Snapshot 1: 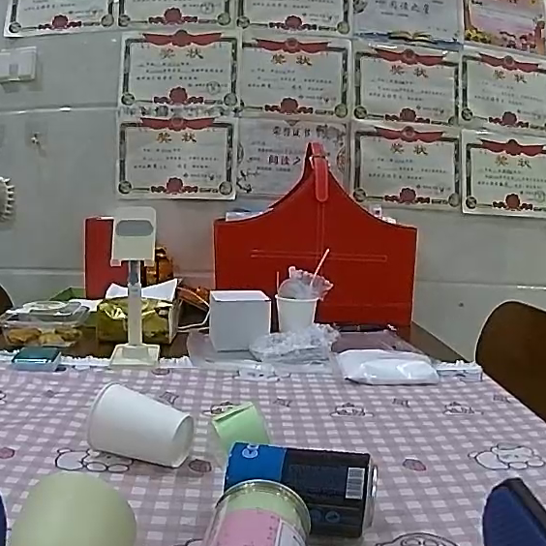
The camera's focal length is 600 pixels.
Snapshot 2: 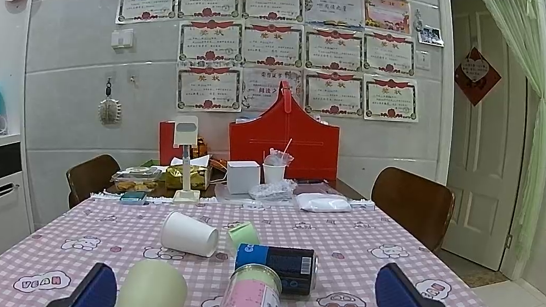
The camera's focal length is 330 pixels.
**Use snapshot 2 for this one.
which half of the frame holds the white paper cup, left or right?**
left

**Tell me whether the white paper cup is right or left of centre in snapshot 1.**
left

